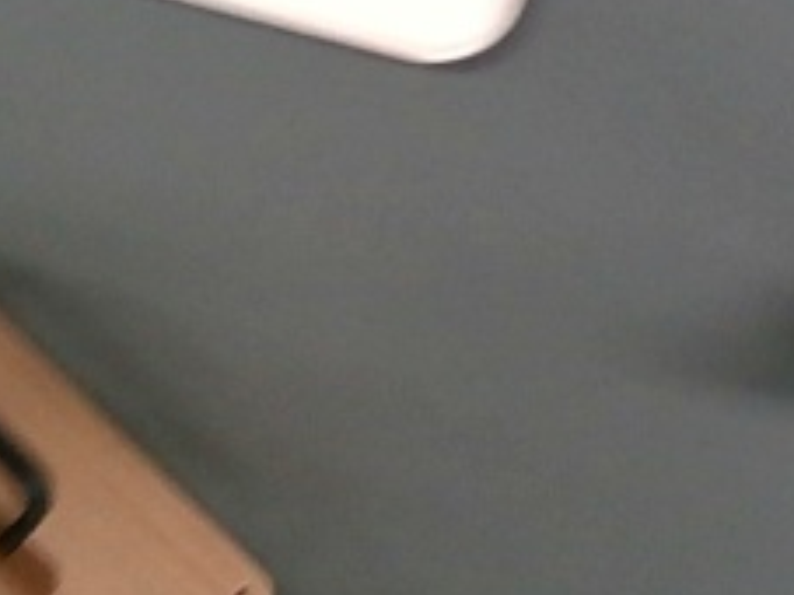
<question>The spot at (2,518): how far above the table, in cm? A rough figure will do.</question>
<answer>11 centimeters</answer>
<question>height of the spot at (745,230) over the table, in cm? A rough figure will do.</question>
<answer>0 centimeters</answer>
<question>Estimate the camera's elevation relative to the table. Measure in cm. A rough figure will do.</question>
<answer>59 centimeters</answer>
